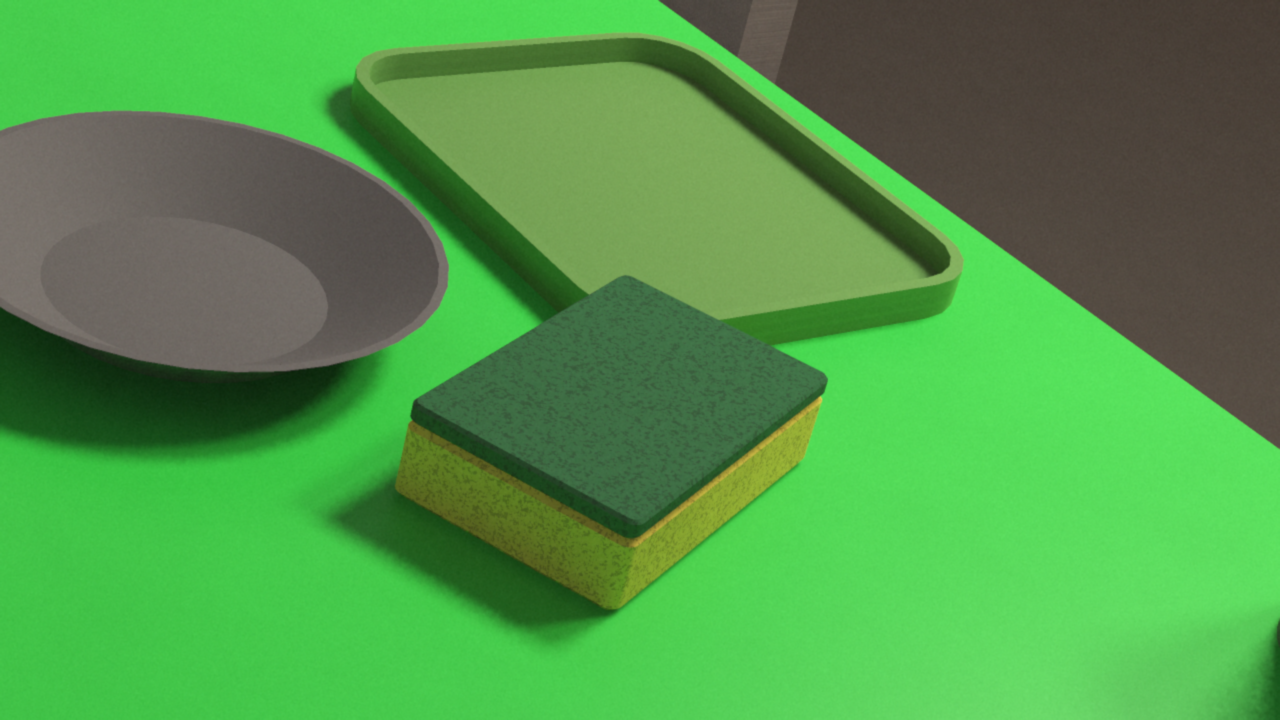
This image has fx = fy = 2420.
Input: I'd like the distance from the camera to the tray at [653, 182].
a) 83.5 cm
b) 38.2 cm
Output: a
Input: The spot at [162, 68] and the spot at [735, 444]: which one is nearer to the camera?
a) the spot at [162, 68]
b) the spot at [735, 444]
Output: b
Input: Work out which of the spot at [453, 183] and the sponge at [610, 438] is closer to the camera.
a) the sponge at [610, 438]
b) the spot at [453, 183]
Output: a
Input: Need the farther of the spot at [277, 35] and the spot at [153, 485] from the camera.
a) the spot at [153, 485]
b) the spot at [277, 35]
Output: b
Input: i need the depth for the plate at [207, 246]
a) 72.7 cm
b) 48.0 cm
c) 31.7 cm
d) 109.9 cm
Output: a
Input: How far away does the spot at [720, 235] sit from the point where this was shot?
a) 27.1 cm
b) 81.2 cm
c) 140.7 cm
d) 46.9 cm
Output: b
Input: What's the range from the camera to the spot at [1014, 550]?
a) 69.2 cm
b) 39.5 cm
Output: a
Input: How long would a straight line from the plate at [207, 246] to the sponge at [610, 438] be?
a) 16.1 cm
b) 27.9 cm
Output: a
